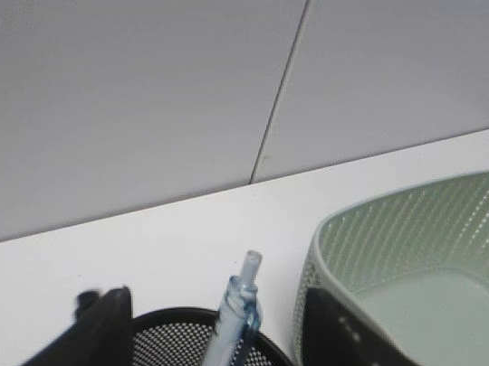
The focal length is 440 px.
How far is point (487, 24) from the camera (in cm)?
40.4
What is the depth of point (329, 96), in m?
0.367
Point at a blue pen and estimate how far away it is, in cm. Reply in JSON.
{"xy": [230, 358], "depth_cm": 15.8}
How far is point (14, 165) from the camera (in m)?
0.266
